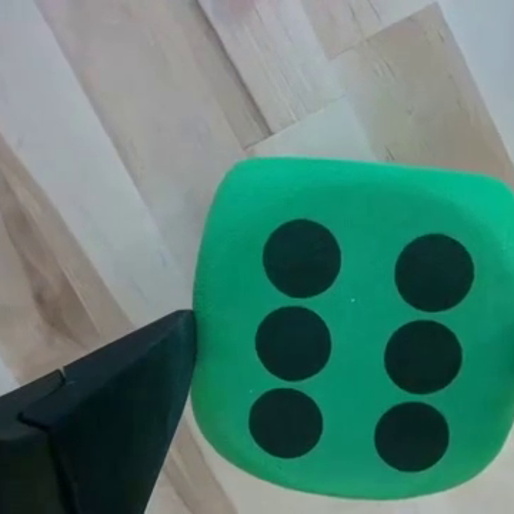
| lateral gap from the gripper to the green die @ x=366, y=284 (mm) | 2 left |
